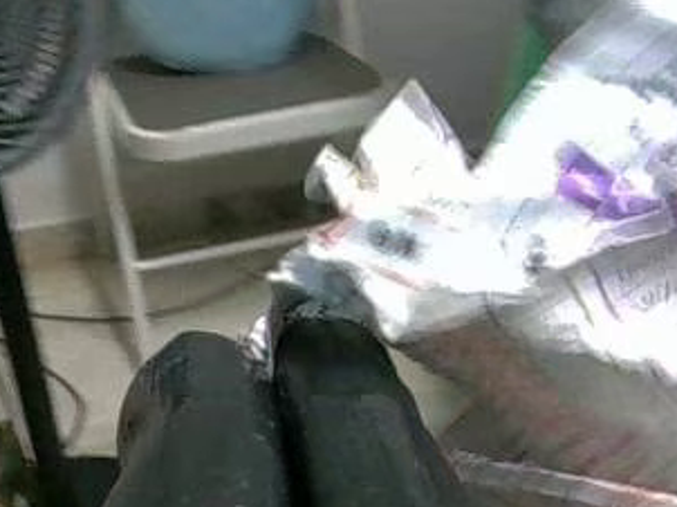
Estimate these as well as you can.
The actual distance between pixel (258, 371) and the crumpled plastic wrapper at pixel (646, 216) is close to 45mm.
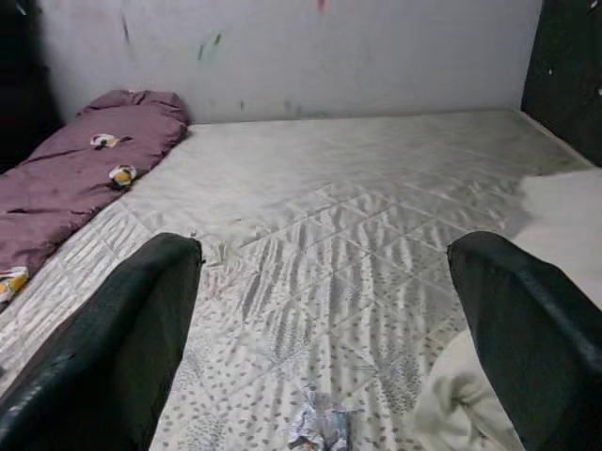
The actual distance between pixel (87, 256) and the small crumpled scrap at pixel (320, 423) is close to 620mm.
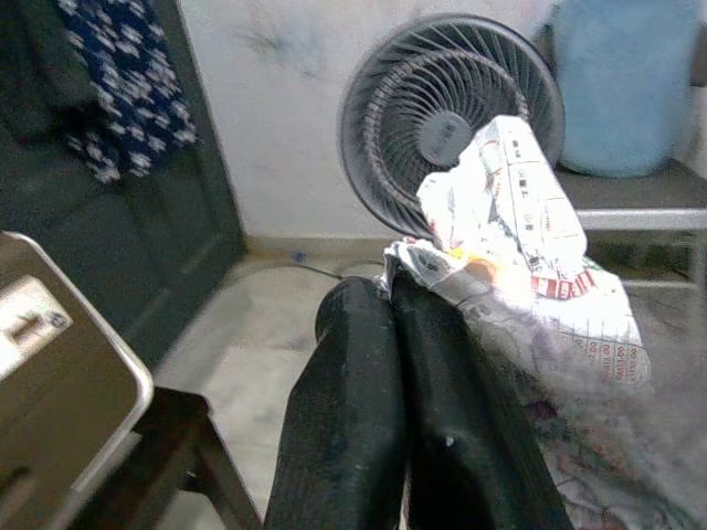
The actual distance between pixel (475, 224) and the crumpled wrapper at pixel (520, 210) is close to 10mm.
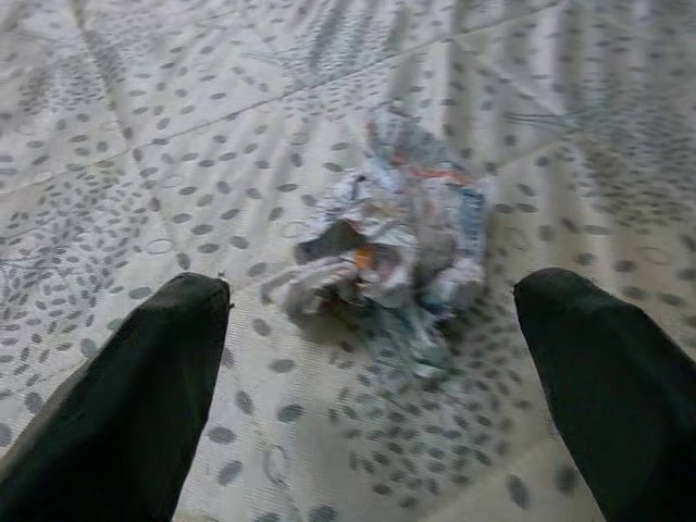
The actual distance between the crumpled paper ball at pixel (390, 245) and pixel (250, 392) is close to 66mm.
